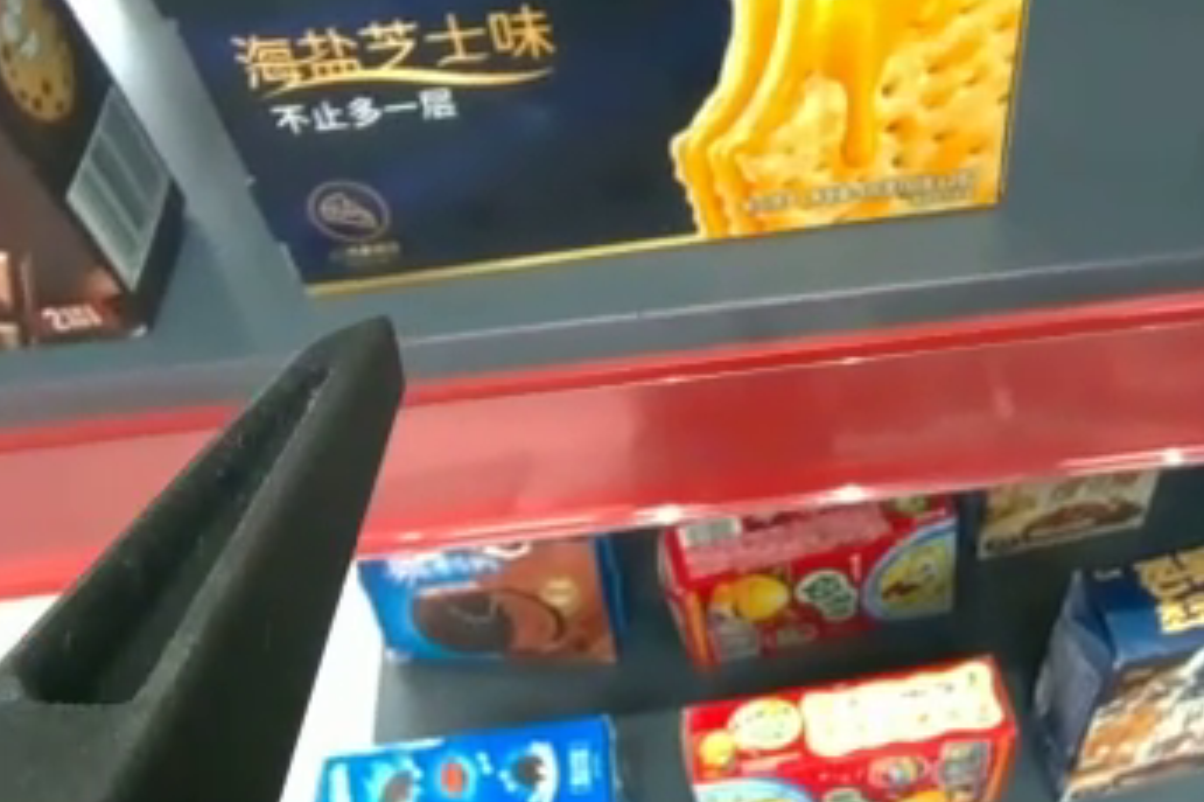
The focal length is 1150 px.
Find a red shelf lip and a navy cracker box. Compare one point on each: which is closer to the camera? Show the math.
Red shelf lip: pixel (1086, 386), depth ≈ 24.2 cm
Navy cracker box: pixel (589, 19), depth ≈ 20.2 cm
Compare the depths: 20.2 < 24.2
Answer: navy cracker box
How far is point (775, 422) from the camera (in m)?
0.241
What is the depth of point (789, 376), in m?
0.236
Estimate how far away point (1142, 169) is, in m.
0.254
